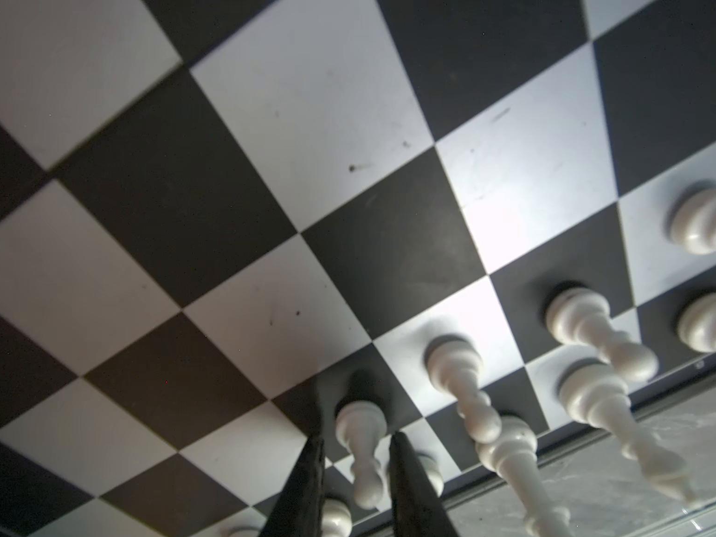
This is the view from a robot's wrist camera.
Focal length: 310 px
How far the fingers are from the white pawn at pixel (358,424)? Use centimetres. 0.9 cm
